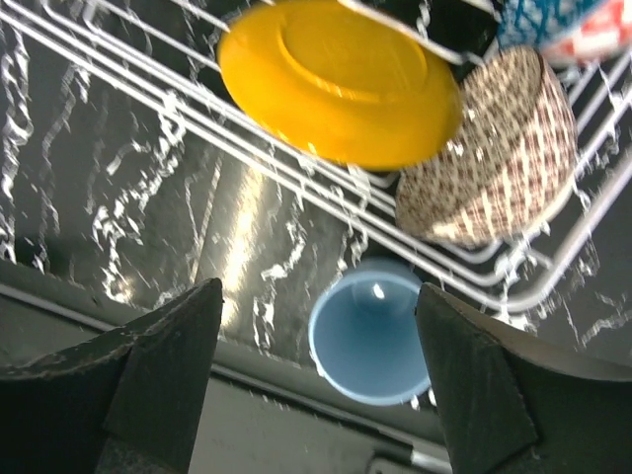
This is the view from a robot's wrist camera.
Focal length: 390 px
The gripper stays where it is. In which sideways direction in the picture should the pale blue cup near (x=365, y=346) be moved to line up with it?

left

Which way does the pale blue cup near (x=365, y=346) have to go in the picture to reach the yellow plate near (x=330, y=79)? Up or down?

up

